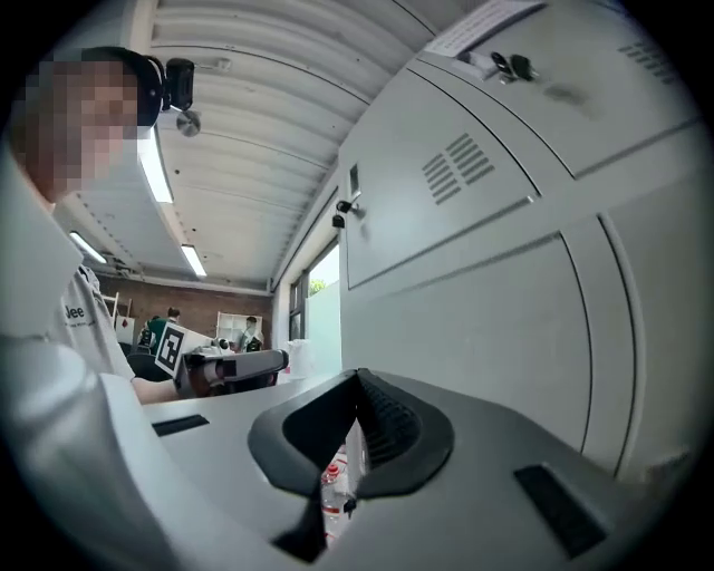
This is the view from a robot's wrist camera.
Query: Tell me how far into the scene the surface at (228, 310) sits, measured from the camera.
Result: 3.67 m
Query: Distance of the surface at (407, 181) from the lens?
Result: 0.18 m
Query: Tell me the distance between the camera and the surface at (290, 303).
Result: 3.72 m
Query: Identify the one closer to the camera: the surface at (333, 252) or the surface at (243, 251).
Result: The surface at (333, 252)
